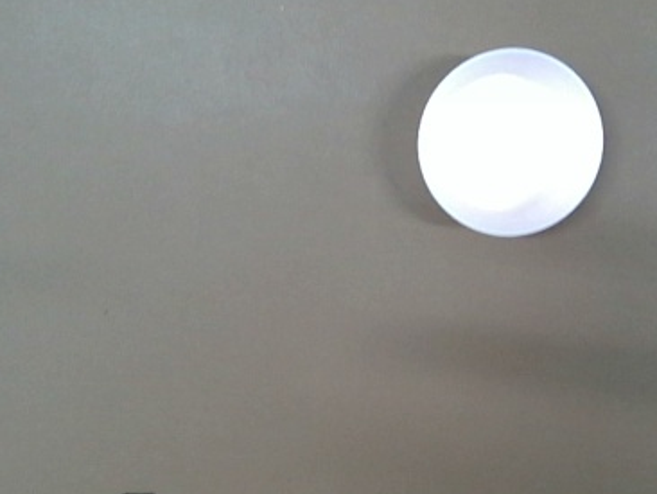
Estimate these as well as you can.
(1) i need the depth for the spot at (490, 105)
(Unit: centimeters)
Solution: 46.6 cm
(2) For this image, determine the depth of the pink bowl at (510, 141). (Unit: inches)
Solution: 18.4 in
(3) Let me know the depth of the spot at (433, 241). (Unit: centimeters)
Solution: 49.8 cm
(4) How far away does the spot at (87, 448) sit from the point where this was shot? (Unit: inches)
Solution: 21.9 in
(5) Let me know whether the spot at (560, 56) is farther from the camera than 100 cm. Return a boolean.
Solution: false
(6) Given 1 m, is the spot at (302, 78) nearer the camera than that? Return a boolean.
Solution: true
